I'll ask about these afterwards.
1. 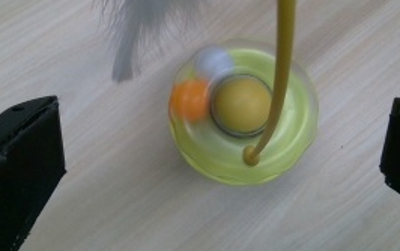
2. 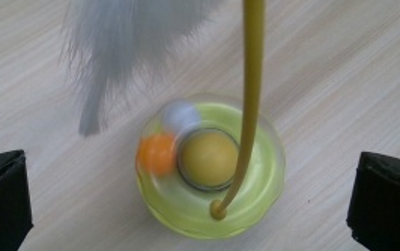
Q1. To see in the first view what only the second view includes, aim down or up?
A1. up

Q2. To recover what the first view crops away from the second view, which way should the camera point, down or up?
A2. up

